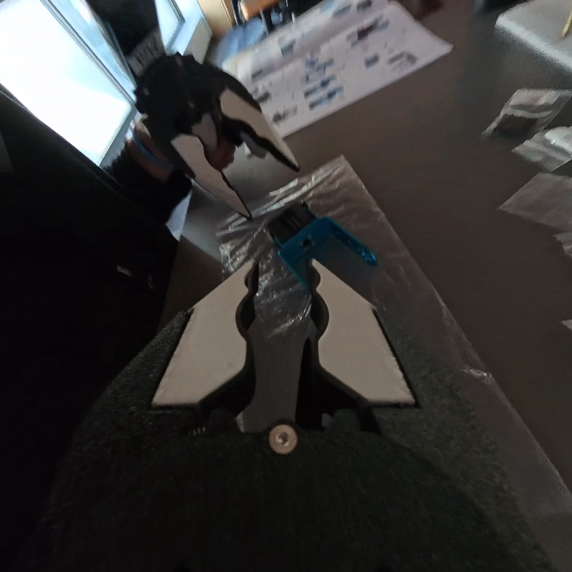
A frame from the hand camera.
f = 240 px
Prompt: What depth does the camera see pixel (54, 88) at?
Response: 173 cm

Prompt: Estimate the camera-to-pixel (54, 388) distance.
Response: 19 cm

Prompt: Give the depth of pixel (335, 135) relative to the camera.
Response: 30 cm

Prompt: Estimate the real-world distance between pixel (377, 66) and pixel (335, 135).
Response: 14 cm

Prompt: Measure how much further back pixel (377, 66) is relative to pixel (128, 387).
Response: 27 cm

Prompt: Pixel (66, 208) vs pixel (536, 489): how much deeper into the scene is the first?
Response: 11 cm

